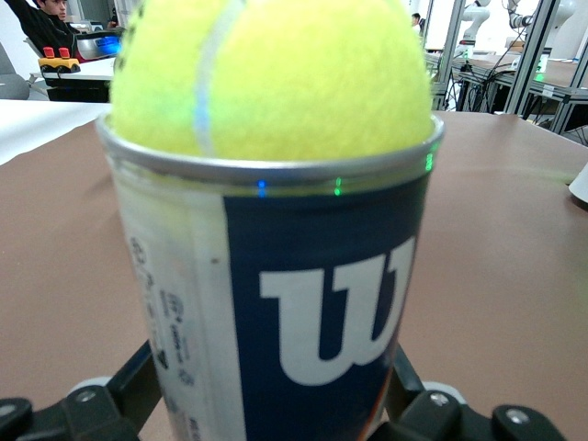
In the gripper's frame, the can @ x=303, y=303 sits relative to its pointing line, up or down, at 5 cm up.
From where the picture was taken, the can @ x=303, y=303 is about 8 cm away.
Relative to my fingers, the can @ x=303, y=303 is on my right.
